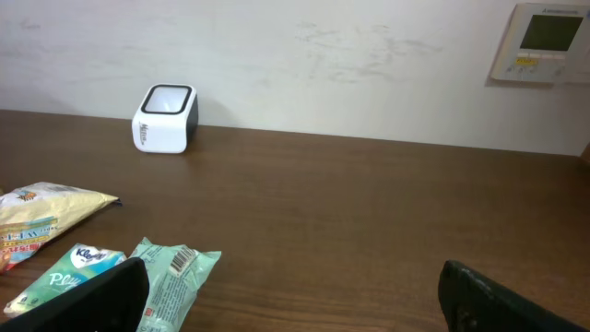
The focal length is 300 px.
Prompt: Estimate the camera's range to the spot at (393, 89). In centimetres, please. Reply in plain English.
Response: Looking through the camera, the spot at (393, 89) is about 58.2 cm away.

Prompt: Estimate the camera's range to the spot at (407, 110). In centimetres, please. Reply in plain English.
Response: Looking through the camera, the spot at (407, 110) is about 60.1 cm away.

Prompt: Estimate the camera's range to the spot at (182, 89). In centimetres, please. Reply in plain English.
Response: Looking through the camera, the spot at (182, 89) is about 55.8 cm away.

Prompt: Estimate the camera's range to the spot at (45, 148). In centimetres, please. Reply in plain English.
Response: Looking through the camera, the spot at (45, 148) is about 51.3 cm away.

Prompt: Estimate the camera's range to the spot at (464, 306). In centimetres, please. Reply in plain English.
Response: Looking through the camera, the spot at (464, 306) is about 8.1 cm away.

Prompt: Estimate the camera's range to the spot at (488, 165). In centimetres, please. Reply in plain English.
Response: Looking through the camera, the spot at (488, 165) is about 56.4 cm away.

